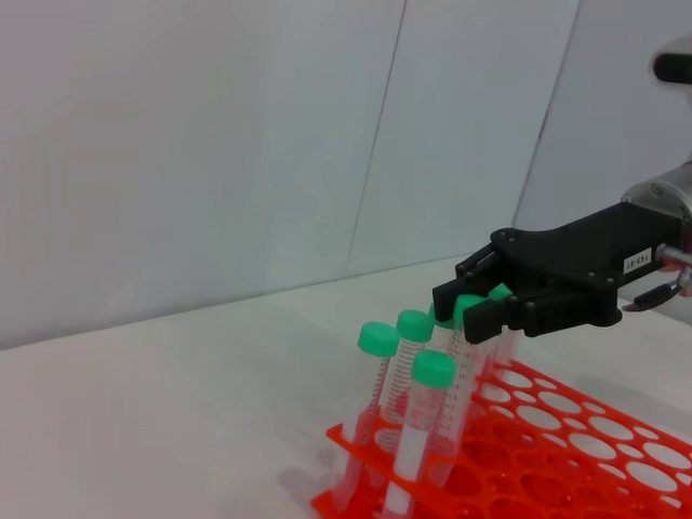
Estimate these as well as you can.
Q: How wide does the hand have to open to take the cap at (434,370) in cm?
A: 2.0 centimetres
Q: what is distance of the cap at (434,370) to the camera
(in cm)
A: 31.9 centimetres
